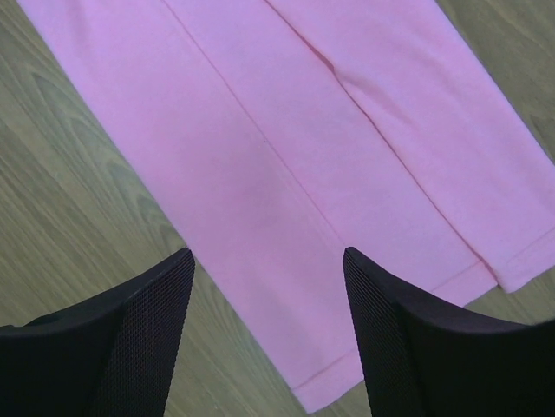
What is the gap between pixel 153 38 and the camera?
256mm

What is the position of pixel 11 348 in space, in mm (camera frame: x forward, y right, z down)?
(51, -40, 21)

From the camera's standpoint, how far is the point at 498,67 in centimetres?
24.8

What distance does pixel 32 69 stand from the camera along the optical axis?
10.44 inches

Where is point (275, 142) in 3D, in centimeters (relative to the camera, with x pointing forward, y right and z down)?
(25.9, -0.3, -5.2)

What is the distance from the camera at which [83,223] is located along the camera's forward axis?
274 millimetres

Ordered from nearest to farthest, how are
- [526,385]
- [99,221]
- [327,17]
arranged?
1. [526,385]
2. [327,17]
3. [99,221]

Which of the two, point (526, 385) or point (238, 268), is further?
point (238, 268)

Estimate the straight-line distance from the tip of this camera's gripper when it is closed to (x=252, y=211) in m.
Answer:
0.12

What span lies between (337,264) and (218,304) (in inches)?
3.93

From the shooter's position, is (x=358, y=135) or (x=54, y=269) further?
(x=54, y=269)

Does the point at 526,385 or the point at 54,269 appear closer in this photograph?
the point at 526,385

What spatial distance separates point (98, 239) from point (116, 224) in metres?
0.02

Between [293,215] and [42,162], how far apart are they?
20.5 centimetres

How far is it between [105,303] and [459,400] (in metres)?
0.08

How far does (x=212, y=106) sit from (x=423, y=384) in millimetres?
236

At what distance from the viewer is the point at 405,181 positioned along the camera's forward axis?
0.849 feet

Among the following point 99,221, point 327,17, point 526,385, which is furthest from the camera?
point 99,221

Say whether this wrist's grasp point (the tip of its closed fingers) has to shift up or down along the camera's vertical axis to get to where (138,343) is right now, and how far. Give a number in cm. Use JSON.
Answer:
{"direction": "down", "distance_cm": 1.8}

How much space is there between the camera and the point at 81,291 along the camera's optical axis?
0.28 metres

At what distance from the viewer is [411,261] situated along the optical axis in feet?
0.87

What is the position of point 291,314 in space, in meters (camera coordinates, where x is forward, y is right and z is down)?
(0.272, 0.010, 0.082)

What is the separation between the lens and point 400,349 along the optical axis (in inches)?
3.27

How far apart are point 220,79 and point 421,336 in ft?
0.78

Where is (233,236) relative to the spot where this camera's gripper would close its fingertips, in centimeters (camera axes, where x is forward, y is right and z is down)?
(11.9, -3.0, 0.1)

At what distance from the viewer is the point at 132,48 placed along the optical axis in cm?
25.8

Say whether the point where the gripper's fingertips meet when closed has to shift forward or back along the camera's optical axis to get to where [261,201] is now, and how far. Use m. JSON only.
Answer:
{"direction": "forward", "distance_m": 0.115}
